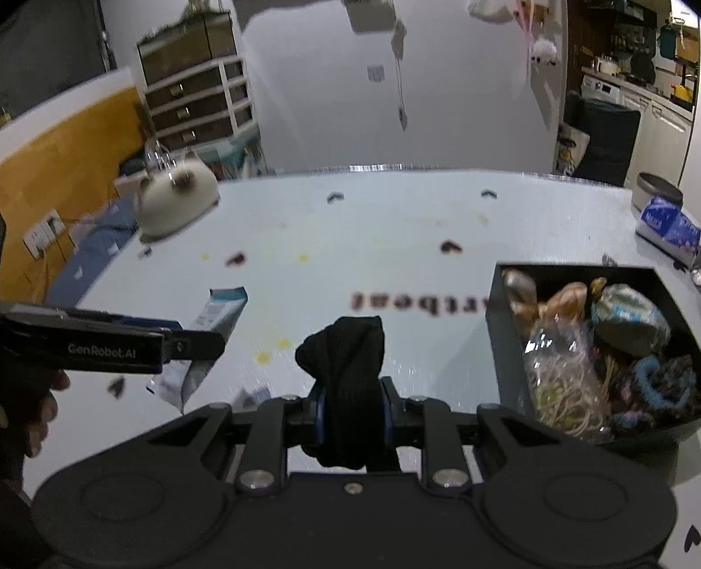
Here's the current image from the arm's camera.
Find the distance between the spot at pixel (487, 62) and the camera. (Unit: m)
=> 0.878 metres
How much farther from the camera is the spot at pixel (175, 96) than the spot at pixel (206, 452) (m)?
=> 0.837 metres
Say which is nearer to the lens: the spot at pixel (404, 332) or the spot at pixel (415, 77).
=> the spot at pixel (404, 332)
More than 0.54 metres between the camera and the spot at pixel (415, 253)? Reply YES or NO.
=> NO
Tell me the distance from the viewpoint to the spot at pixel (92, 194). (Unit: m)
=> 0.946 metres
